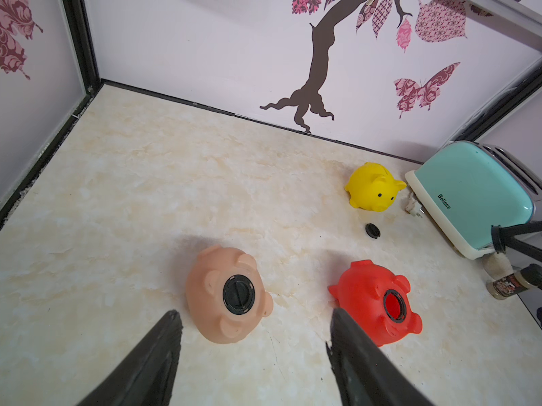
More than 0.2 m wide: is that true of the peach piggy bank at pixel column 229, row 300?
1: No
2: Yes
1
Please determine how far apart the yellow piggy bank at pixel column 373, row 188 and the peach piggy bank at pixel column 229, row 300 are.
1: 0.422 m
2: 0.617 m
1
